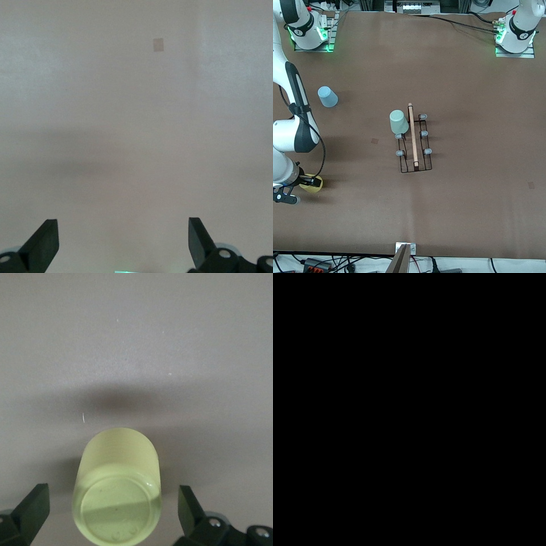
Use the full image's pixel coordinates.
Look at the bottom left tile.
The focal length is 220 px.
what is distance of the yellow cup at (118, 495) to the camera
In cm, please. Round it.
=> 13cm
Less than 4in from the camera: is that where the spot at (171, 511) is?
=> no
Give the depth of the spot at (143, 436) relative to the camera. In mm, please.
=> 207mm
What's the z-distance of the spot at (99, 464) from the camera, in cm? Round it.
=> 14cm
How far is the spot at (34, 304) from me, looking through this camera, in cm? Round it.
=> 20cm
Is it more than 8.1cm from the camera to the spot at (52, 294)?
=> yes
